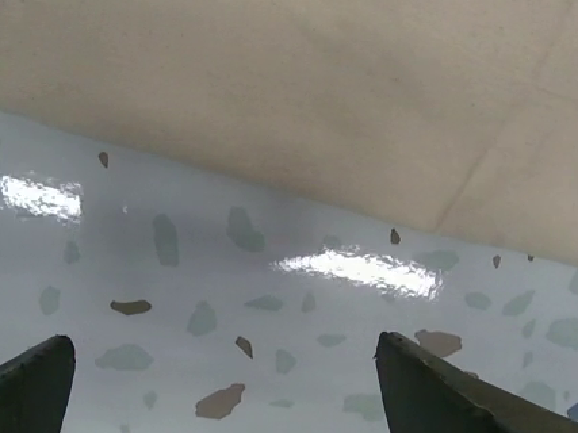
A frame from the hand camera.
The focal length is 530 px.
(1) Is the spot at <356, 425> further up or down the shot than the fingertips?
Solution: Down.
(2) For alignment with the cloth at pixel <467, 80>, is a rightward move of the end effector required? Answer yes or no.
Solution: Yes.
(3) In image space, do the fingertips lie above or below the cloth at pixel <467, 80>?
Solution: Below.
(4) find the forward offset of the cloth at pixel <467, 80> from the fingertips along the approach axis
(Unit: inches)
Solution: 3.0
